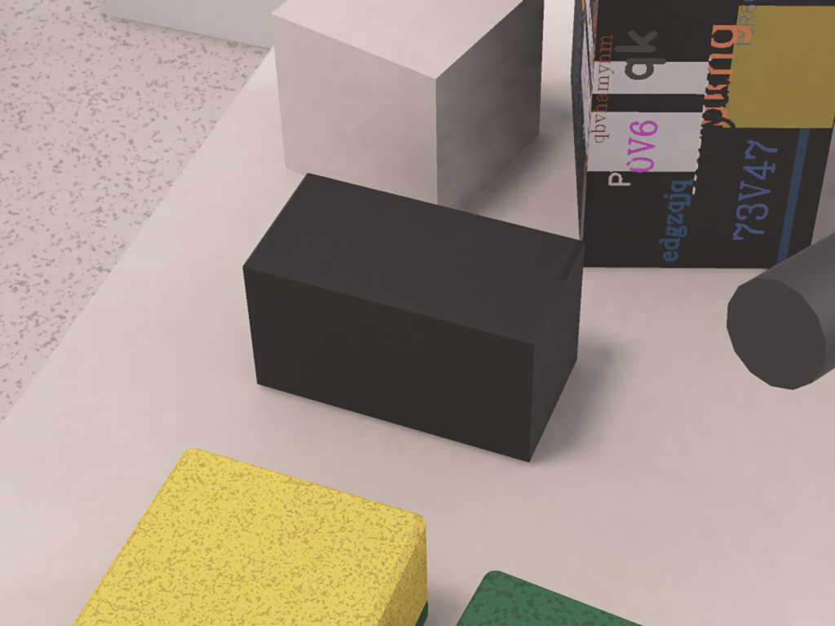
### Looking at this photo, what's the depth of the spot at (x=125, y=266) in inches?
20.7

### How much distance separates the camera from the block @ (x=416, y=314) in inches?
17.4

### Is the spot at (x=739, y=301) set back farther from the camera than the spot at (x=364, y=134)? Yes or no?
no

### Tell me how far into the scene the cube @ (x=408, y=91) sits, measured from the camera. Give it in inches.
19.7

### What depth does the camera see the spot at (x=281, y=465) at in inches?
18.4

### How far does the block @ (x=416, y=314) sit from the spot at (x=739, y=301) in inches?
5.5

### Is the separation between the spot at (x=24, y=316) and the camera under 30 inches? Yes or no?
no

